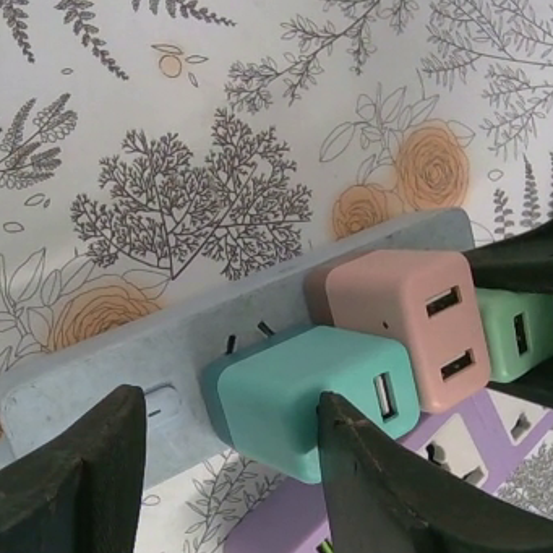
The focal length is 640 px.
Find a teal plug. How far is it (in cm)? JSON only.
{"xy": [304, 402], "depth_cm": 14.9}
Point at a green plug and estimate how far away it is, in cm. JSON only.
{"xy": [519, 333], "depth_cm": 18.1}
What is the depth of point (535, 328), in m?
0.180
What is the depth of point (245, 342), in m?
0.191
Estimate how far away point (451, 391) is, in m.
0.169
